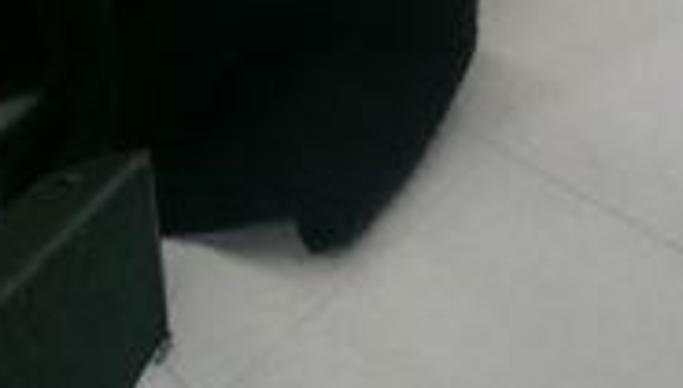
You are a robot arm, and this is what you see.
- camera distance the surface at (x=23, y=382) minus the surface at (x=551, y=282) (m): -0.107
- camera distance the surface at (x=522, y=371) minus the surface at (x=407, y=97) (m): -0.029
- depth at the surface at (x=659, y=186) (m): 0.188
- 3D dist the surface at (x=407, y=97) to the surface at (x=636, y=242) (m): 0.064
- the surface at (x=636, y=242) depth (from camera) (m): 0.179
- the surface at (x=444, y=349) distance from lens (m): 0.171
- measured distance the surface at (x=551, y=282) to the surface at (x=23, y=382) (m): 0.129
